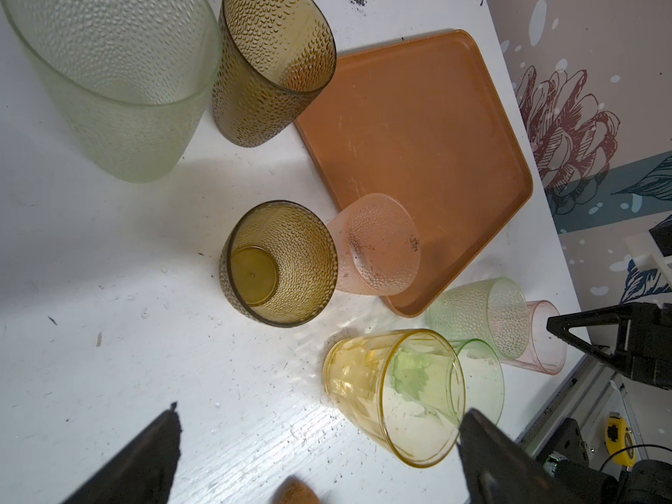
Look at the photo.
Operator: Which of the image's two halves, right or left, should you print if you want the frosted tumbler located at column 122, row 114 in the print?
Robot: Left
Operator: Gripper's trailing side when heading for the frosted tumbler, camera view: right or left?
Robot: Right
